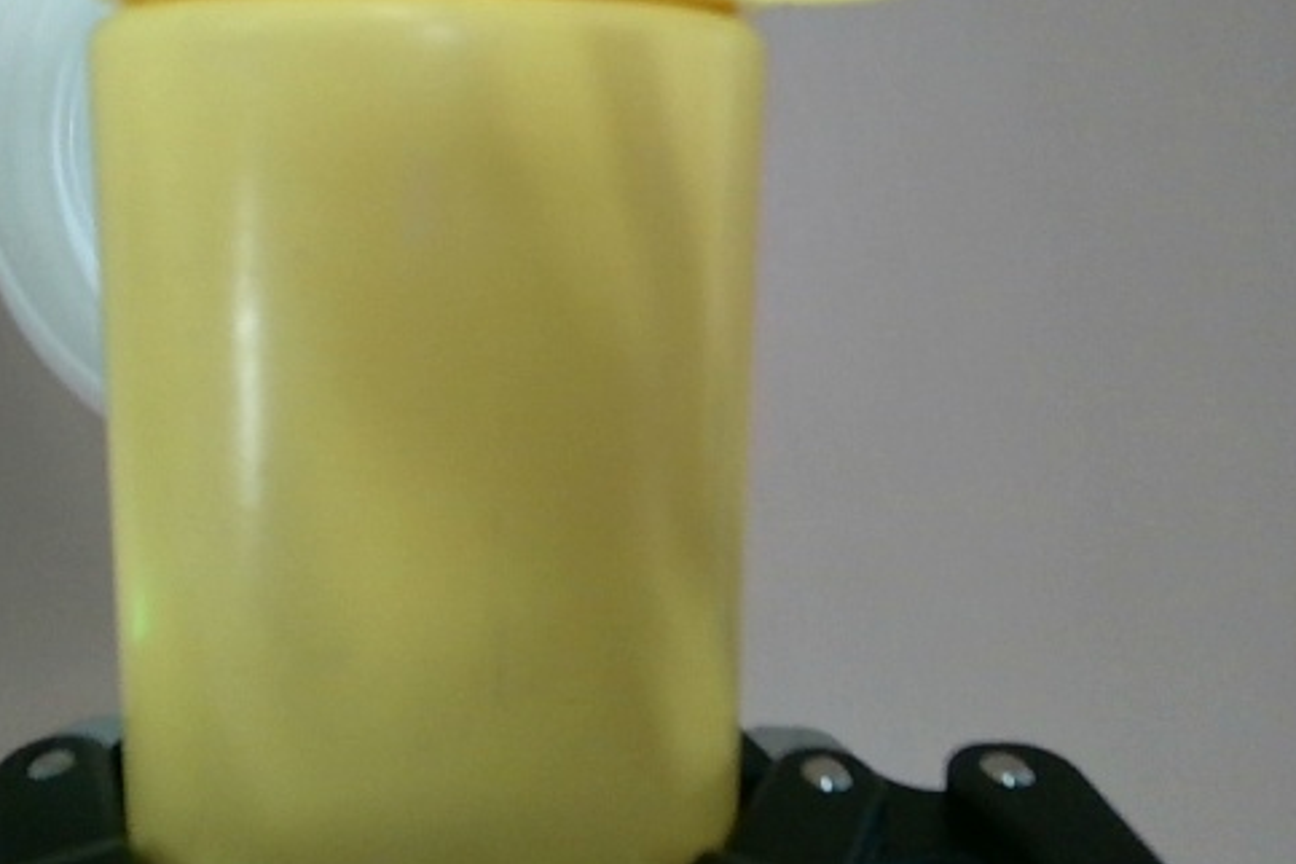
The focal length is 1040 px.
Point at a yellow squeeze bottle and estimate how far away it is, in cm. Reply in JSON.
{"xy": [427, 68], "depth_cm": 7.1}
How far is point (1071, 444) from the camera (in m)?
0.369
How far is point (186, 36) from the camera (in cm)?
7.4
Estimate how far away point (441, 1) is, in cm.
7.2
